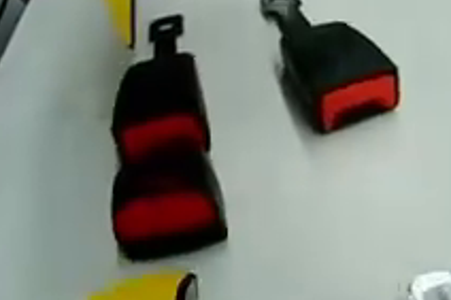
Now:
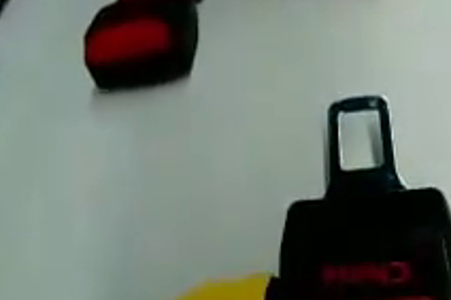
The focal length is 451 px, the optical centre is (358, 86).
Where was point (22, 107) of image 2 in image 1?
[30, 275]
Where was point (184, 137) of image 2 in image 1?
out of view
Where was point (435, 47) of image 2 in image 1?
[450, 188]
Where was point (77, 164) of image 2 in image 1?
out of view
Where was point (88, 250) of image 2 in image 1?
out of view
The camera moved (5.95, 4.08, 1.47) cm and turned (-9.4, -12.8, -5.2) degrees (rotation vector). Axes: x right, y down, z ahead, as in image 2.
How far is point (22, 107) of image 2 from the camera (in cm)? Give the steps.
Same point in image 1: (30, 275)
Lens distortion: too large to triangulate
Depth by eye ≈ 20.8 cm
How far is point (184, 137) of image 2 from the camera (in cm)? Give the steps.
Same point in image 1: out of view, so can't triangulate
Depth by eye ≈ 18.4 cm
